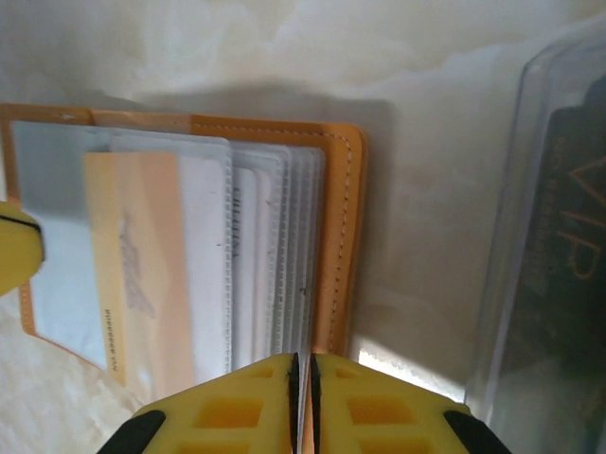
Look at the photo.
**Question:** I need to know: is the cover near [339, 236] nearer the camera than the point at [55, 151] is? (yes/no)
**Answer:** yes

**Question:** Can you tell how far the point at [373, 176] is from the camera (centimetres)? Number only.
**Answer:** 9.2

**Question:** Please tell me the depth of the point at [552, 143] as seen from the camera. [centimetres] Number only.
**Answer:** 7.3

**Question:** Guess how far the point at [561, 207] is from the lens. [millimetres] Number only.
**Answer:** 74

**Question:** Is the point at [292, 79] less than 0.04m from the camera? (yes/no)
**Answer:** no

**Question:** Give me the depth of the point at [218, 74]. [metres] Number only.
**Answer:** 0.108

